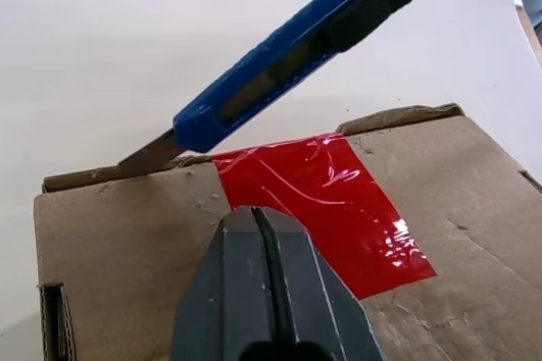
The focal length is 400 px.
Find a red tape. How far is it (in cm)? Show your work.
Pixel: (312, 178)
Edges: (268, 145), (375, 293)
Apparent size = sqrt((375 - 268)^2 + (293 - 145)^2) = 183 px
True size: about 5.0 cm
Distance from the camera = focal length * true size / apparent size = 400 * 5.0 / 183 = 10.9 cm
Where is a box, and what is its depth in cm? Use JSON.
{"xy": [464, 336], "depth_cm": 8.8}
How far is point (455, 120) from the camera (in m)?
0.131
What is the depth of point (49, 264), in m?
0.100
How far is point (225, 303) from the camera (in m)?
0.061
